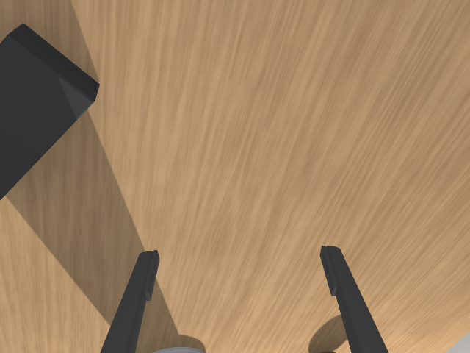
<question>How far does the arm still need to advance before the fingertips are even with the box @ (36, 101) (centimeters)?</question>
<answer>6.1 cm</answer>
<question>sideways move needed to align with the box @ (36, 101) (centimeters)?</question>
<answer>9.3 cm left</answer>
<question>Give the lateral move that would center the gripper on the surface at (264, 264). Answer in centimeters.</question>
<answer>2.6 cm right</answer>
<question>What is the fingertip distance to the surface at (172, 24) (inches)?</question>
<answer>4.7 in</answer>
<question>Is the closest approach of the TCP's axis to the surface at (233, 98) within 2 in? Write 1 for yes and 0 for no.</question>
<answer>1</answer>
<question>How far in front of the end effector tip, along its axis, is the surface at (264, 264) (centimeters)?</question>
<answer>11.4 cm</answer>
